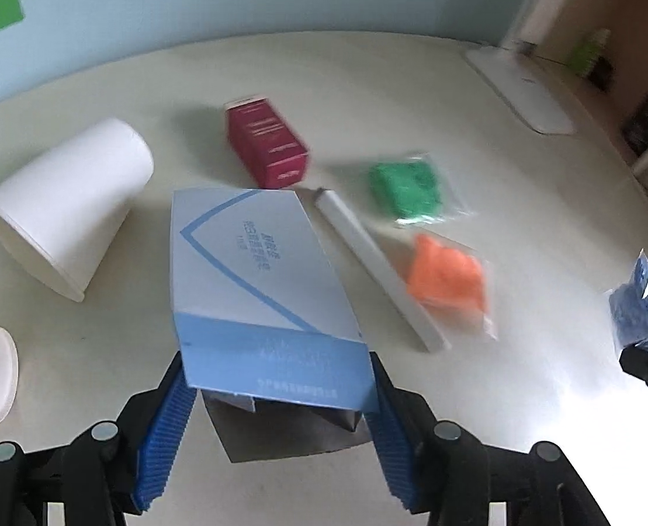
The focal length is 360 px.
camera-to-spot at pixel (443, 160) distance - 27.7 cm
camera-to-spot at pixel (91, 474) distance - 5.0 cm
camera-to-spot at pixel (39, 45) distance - 21.0 cm
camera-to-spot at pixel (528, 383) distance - 20.2 cm
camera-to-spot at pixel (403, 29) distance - 38.2 cm
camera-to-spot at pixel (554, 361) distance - 21.4 cm
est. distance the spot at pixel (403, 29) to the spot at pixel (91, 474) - 49.8 cm
